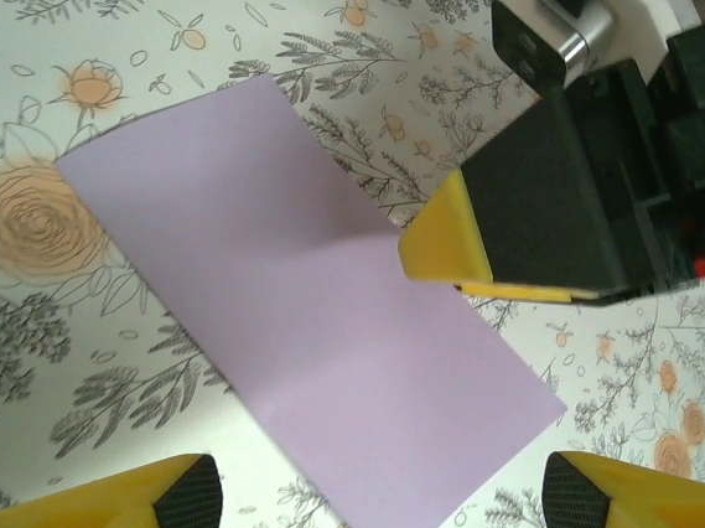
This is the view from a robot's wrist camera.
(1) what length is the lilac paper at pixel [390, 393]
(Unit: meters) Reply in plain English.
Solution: The longest side of the lilac paper at pixel [390, 393] is approximately 0.213 meters.
